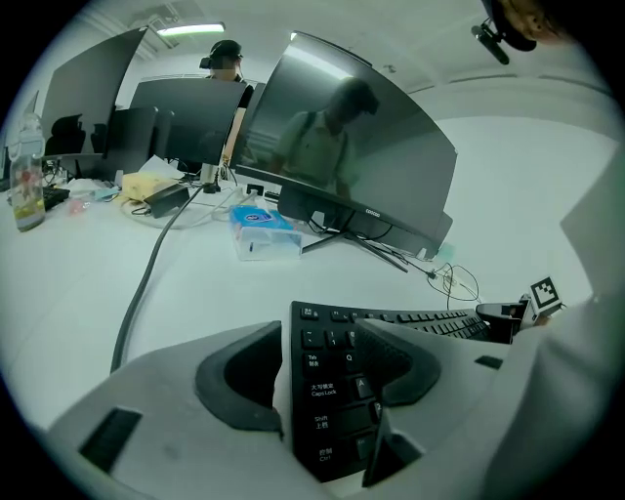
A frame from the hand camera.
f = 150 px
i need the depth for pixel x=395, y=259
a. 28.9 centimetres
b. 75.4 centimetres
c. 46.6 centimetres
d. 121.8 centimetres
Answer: c.
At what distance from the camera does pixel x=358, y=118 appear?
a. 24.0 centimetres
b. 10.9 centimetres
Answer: a.
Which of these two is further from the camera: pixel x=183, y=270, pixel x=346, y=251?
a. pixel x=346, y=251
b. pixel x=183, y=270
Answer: a.
